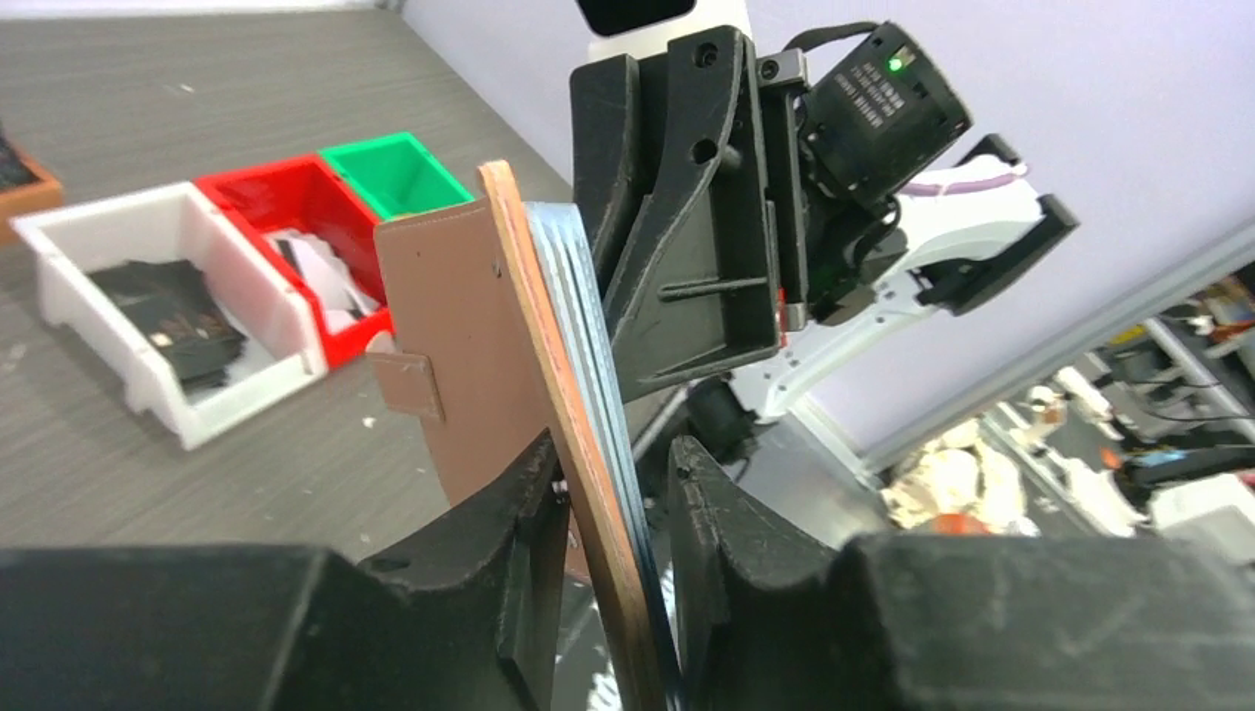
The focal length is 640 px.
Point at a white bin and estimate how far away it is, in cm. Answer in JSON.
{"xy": [154, 225], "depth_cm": 50.3}
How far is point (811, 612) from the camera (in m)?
0.04
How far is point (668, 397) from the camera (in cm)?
81.4
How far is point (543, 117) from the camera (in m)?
0.96
